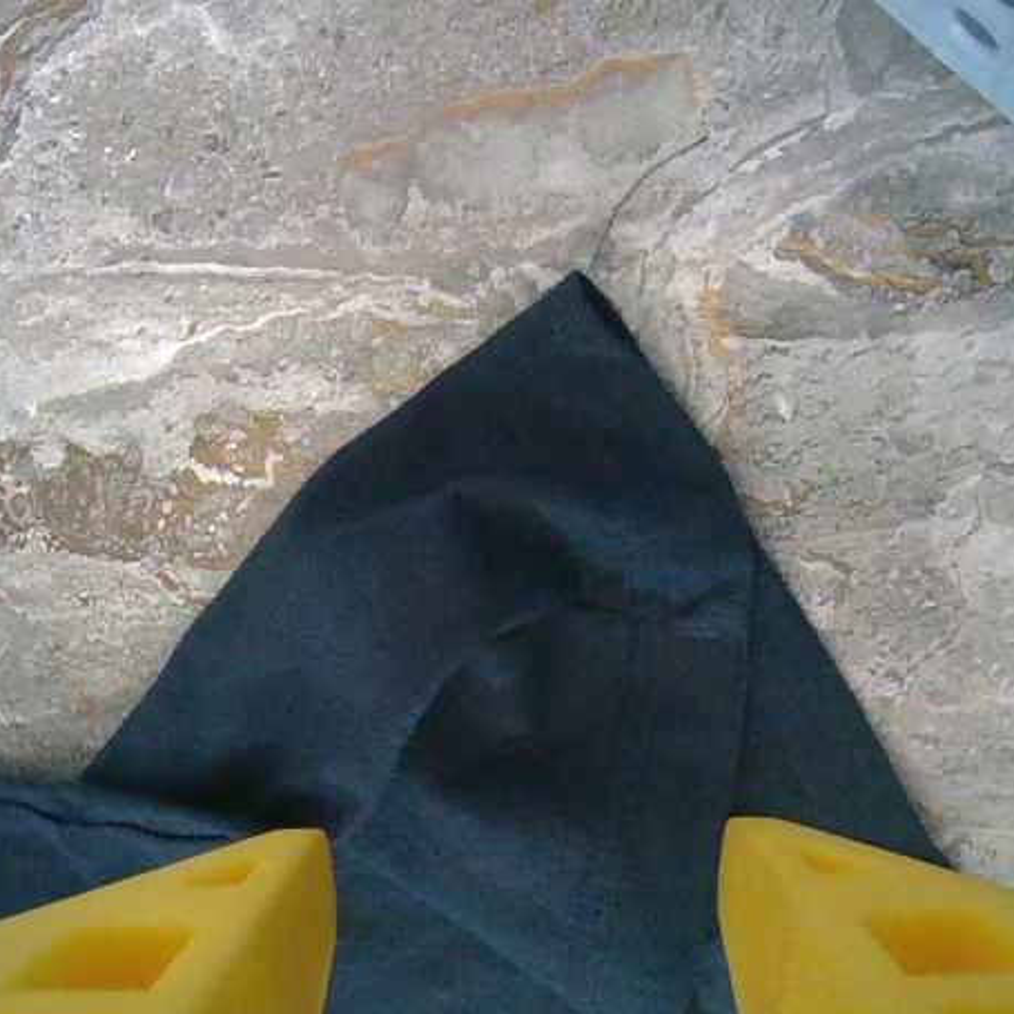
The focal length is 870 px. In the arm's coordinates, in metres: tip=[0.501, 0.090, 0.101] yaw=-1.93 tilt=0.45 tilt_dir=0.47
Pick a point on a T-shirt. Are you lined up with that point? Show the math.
T-shirt: at (560, 580)
Spot straight below the gripper: (658, 665)
Error right in the picture ≈ -0.016 m
Error up in the picture ≈ 0.017 m
Picture right, in the arm's axes = (cos(yaw), sin(yaw)) = (cos(-1.93), sin(-1.93)) = (-0.352, -0.936)
Picture up, in the arm's axes = (-sin(yaw), cos(yaw)) = (0.936, -0.352)
Move = error right · picture right + error up · picture up = -0.016 · (-0.352, -0.936) + 0.017 · (0.936, -0.352) = (0.022, 0.009) m
Goal = tip + move = (0.501, 0.090) + (0.022, 0.009) = (0.523, 0.099) m
Distance to move = √(0.022² + 0.009²) = 0.024 m
Lined up (within 0.02 m)? 0.024 ≥ 0.02, so no
